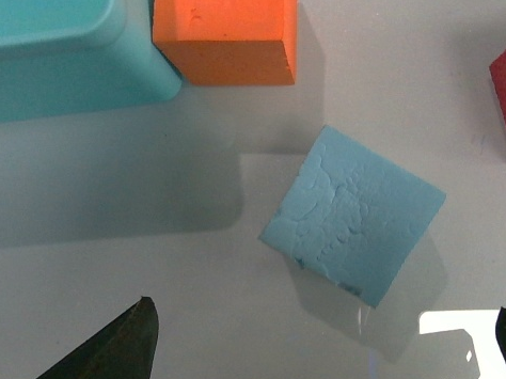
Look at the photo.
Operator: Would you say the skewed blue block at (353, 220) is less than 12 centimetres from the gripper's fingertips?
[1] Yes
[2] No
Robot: 1
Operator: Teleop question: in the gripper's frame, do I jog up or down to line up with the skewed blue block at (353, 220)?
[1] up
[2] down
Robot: 2
